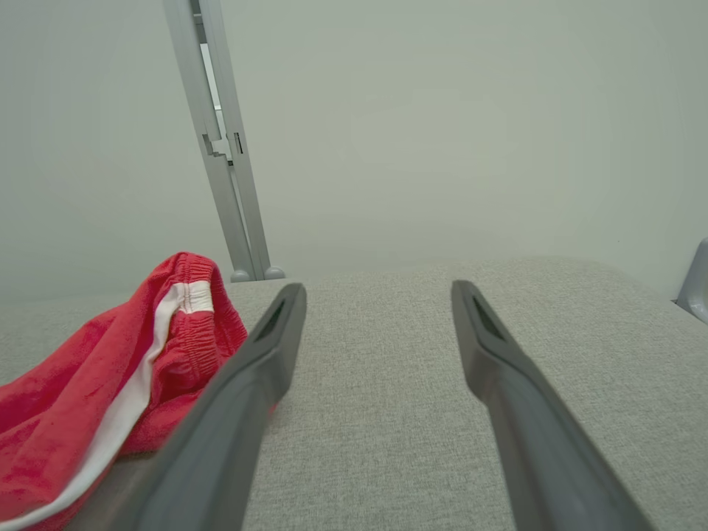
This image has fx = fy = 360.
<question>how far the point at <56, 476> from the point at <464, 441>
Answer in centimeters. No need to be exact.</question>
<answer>~22 cm</answer>
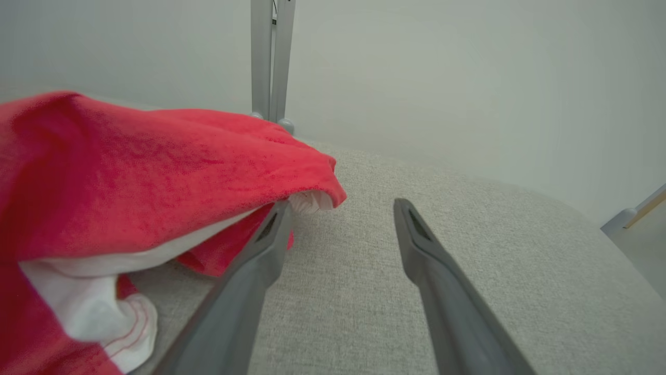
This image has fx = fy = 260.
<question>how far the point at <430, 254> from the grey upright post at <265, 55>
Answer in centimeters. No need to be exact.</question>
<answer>~54 cm</answer>
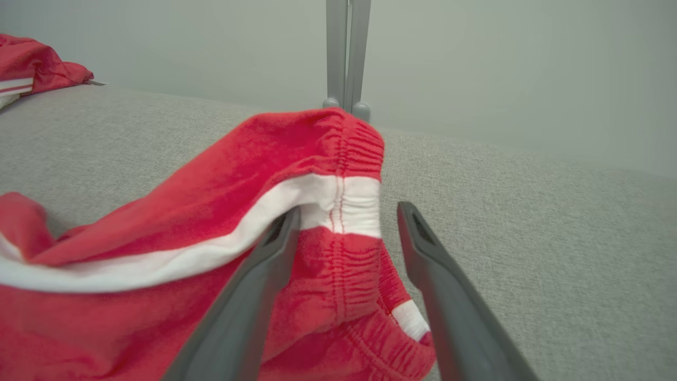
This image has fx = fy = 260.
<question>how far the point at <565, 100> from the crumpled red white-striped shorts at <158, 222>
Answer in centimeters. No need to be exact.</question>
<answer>~63 cm</answer>
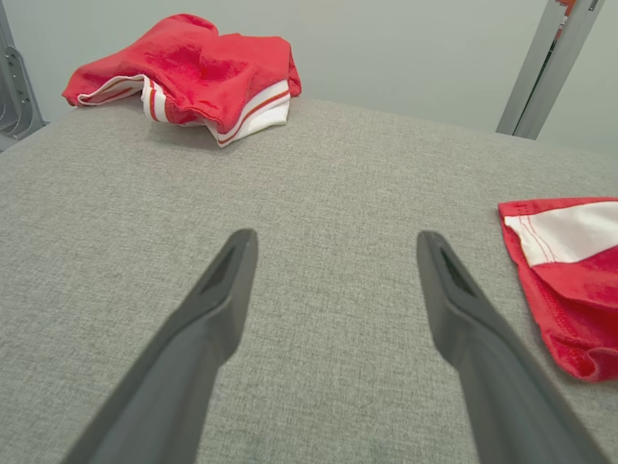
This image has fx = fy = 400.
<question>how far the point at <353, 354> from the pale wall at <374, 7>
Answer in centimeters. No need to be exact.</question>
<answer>~60 cm</answer>
